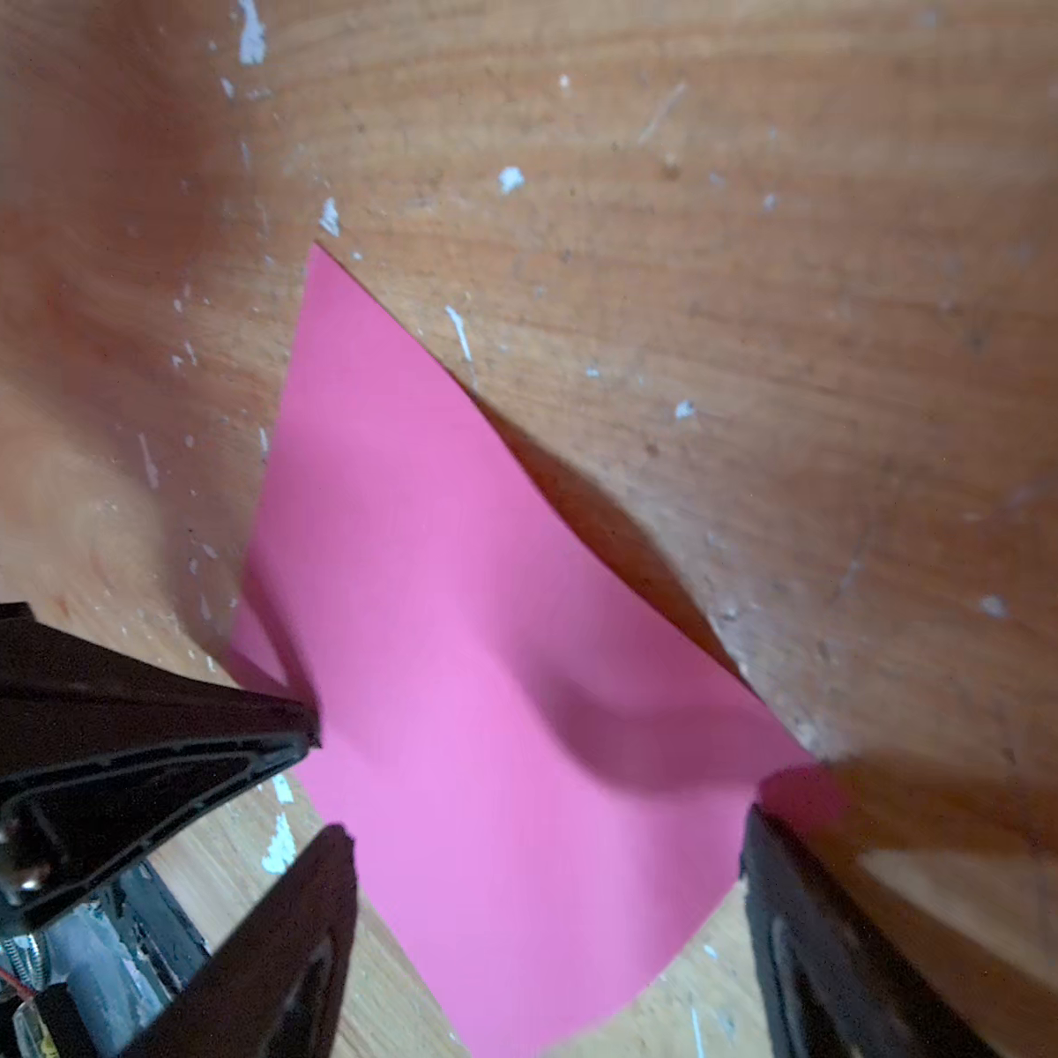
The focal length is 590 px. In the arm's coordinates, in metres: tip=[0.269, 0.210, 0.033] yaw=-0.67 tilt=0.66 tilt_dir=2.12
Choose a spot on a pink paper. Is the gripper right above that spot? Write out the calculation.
Pink paper: at (542, 762)
Where the gripper would land: (620, 785)
Gap right in the picture ≈ -0.018 m
Gap up in the picture ≈ -0.003 m
Picture right, in the arm's axes = (cos(yaw), sin(yaw)) = (cos(-0.67), sin(-0.67)) = (0.784, -0.621)
Picture up, in the arm's axes = (-sin(yaw), cos(yaw)) = (0.621, 0.784)
Move = gap right * picture right + gap up * picture up = -0.018 * (0.784, -0.621) + (-0.003) * (0.621, 0.784) = (-0.016, 0.009) m
New position = tip + move = (0.269, 0.210) + (-0.016, 0.009) = (0.253, 0.219) m
Distance to move = sqrt((-0.016)^2 + 0.009^2) = 0.018 m
Lined up (within 0.02 m)? 0.018 < 0.02, so yes
